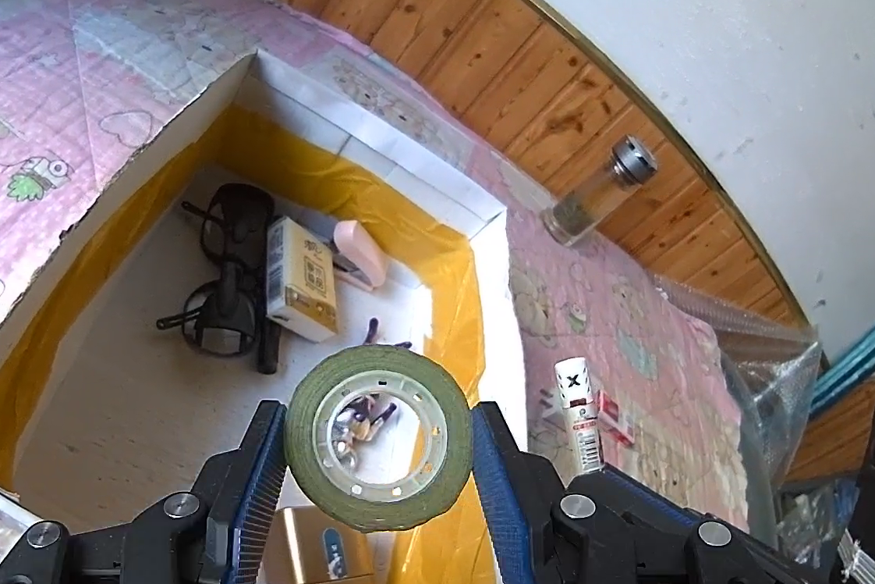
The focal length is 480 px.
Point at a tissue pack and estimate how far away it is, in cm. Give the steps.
Location: (304, 283)
Edge pixels: (301, 226), (301, 336)
Apparent size = 336 - 226 = 110 px
True size: about 7.9 cm
Depth = focal length * true size / apparent size = 480 * 7.9 / 110 = 34.5 cm
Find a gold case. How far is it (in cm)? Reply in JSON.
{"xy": [316, 556], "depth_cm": 21.0}
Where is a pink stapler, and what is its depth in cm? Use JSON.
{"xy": [359, 251], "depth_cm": 37.1}
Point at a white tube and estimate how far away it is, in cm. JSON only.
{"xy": [577, 411], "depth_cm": 14.0}
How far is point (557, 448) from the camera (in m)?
0.42
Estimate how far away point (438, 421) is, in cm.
12.0
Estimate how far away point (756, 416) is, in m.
0.85
